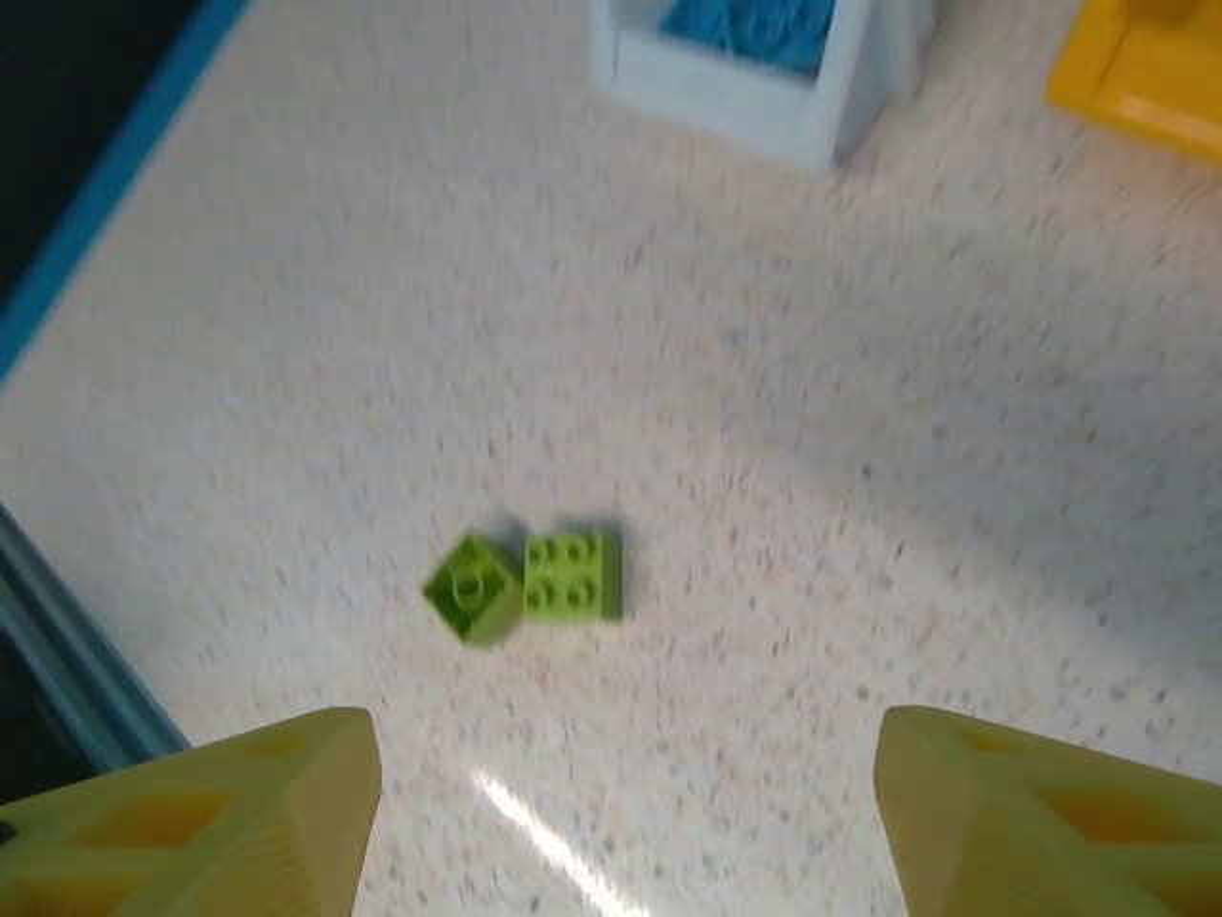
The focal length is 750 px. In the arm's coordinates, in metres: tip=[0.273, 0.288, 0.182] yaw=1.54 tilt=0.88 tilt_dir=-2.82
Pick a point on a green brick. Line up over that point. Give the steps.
Green brick: at (575, 568)
Spot straight below the gripper: (825, 737)
Error right in the picture ≈ -0.080 m
Error up in the picture ≈ 0.059 m
Picture right, in the arm's axes = (cos(yaw), sin(yaw)) = (cos(1.54), sin(1.54)) = (0.031, 1.000)
Picture up, in the arm's axes = (-sin(yaw), cos(yaw)) = (-1.000, 0.031)
Move = error right * picture right + error up * picture up = -0.080 * (0.031, 1.000) + 0.059 * (-1.000, 0.031) = (-0.061, -0.078) m
Goal = tip + move = (0.273, 0.288) + (-0.061, -0.078) = (0.212, 0.210) m
Distance to move = sqrt((-0.061)^2 + (-0.078)^2) = 0.099 m
Lined up to begin with (within 0.02 m)? 0.099 >= 0.02, so no
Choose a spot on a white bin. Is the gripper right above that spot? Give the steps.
White bin: at (804, 123)
Spot straight below the gripper: (825, 737)
Error right in the picture ≈ 0.020 m (as if seen from straight overhead; perspective puts the point's pixel left of the landing spot)
Error up in the picture ≈ 0.205 m
Picture right, in the arm's axes = (cos(yaw), sin(yaw)) = (cos(1.54), sin(1.54)) = (0.031, 1.000)
Picture up, in the arm's axes = (-sin(yaw), cos(yaw)) = (-1.000, 0.031)
Move = error right * picture right + error up * picture up = 0.020 * (0.031, 1.000) + 0.205 * (-1.000, 0.031) = (-0.204, 0.026) m
Goal = tip + move = (0.273, 0.288) + (-0.204, 0.026) = (0.069, 0.314) m
Distance to move = sqrt((-0.204)^2 + 0.026^2) = 0.206 m
Lined up (within 0.02 m)? 0.206 >= 0.02, so no
